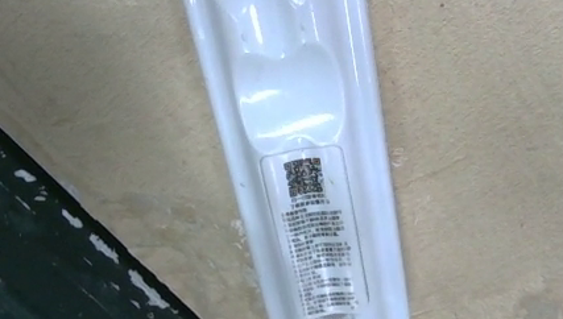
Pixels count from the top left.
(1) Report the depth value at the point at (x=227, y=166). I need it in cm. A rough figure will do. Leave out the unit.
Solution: 19
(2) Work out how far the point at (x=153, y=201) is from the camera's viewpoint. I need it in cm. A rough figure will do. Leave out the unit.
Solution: 20
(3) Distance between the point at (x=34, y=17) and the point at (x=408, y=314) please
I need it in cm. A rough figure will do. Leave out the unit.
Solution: 15
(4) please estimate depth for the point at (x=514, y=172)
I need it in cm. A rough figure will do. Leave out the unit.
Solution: 18
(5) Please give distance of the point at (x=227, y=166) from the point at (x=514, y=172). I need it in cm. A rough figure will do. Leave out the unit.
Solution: 10
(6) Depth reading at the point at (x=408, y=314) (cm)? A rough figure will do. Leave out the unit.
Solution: 19
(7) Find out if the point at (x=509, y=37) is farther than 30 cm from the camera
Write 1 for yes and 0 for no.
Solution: 0
